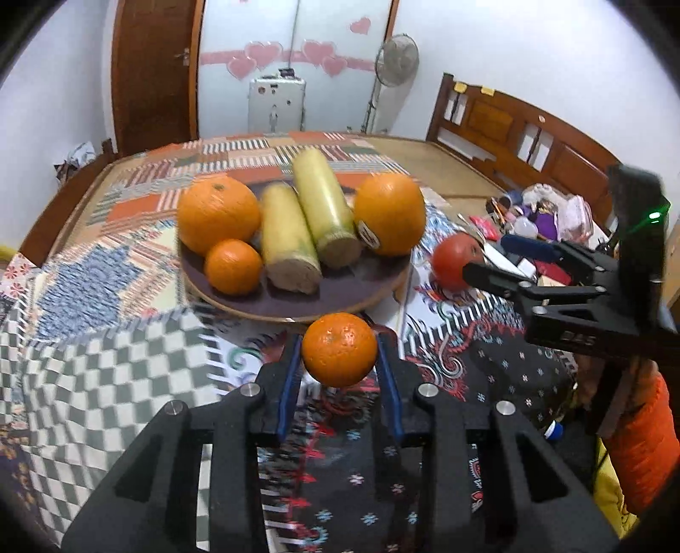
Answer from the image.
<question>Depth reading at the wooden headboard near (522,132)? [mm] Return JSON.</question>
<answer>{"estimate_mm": 919}</answer>
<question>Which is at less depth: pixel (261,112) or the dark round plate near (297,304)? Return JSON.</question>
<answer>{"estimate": "dark round plate near (297,304)"}</answer>
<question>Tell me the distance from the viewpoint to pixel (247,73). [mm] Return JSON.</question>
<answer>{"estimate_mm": 1398}</answer>
